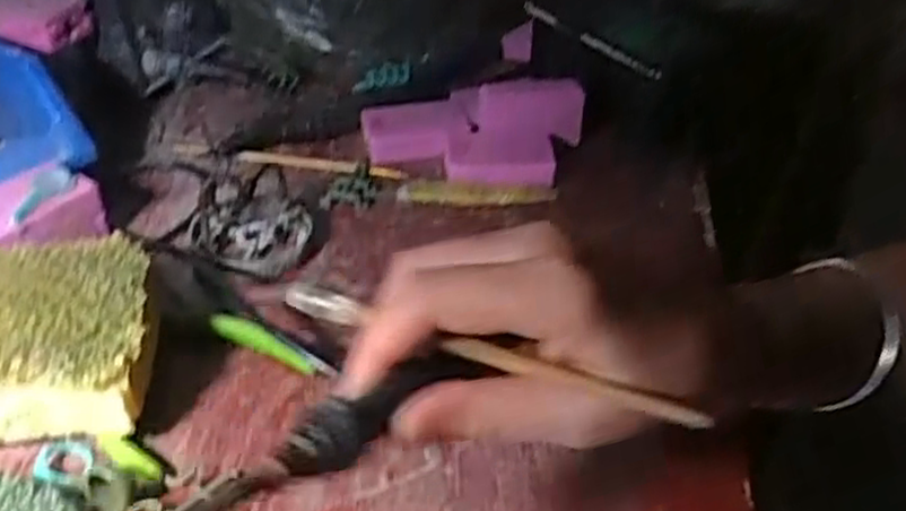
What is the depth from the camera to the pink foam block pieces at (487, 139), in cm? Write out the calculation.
Opposite edges: (362, 132), (581, 132)
Real size parallel to the image plane ≈ 14.5 cm
Size in pixels = 581 - 362 = 219 px
Focal length ≈ 850 px
Distance = focal length · real size / size in pixels = 850 · 14.5 / 219 = 56.3 cm
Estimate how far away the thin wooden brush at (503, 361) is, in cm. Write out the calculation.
Opposite edges: (283, 293), (710, 416)
Real size parallel to the image plane ≈ 14.5 cm
Size in pixels = √((710 - 283)² + (416 - 293)²) = 444 px
Distance = focal length · real size / size in pixels = 850 · 14.5 / 444 = 27.8 cm
